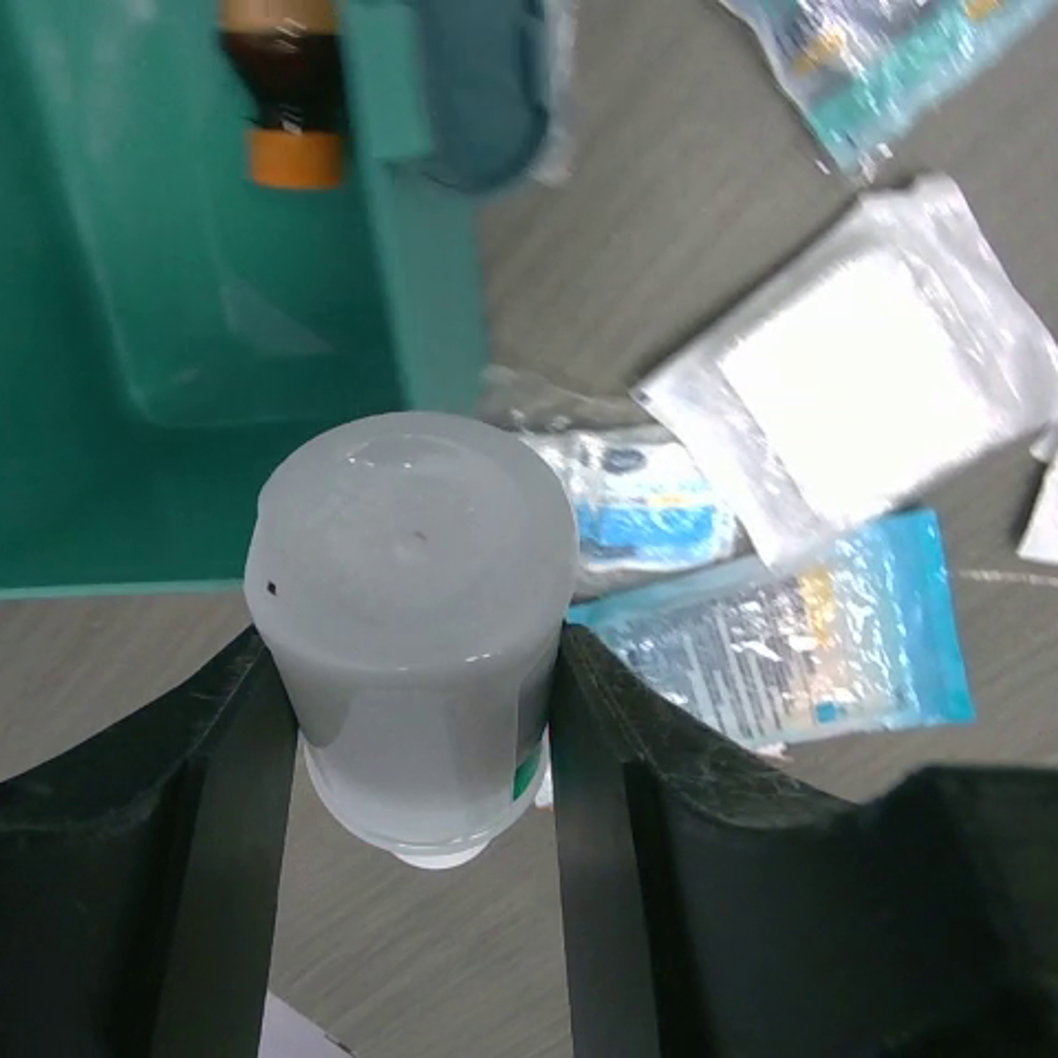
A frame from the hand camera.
How much jaw opening does the white bottle require?
(A) 7.7cm (B) 14.1cm (C) 4.2cm
(C) 4.2cm
Please identify which of the white bottle and the open medicine kit is nearest the camera.
(A) the white bottle (B) the open medicine kit
(A) the white bottle
I need the length of the white bottle.
(A) 24.6cm (B) 16.3cm (C) 7.2cm (D) 10.8cm
(C) 7.2cm
